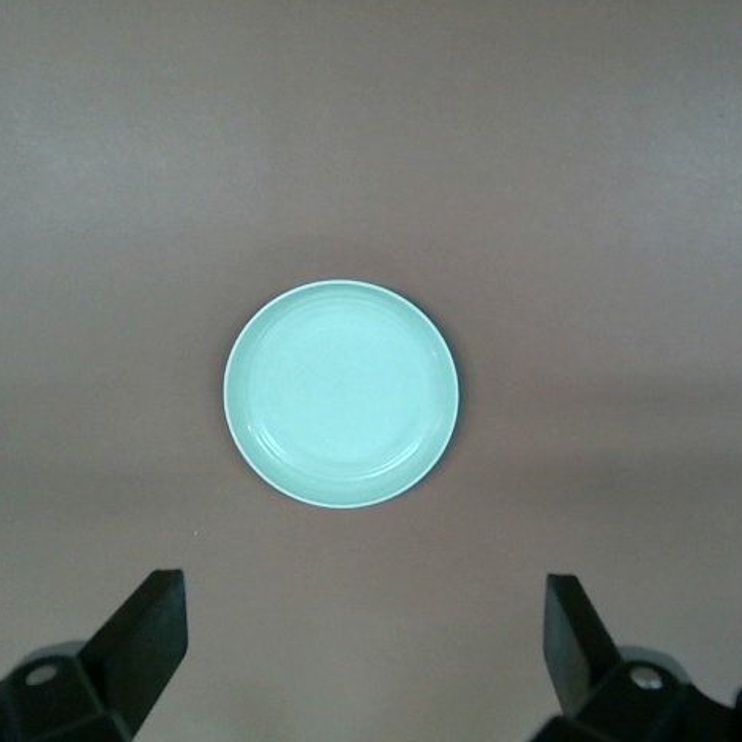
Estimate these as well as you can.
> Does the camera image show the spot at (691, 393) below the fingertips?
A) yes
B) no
B
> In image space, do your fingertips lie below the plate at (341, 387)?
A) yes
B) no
A
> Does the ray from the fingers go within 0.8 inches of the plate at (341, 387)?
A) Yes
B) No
B
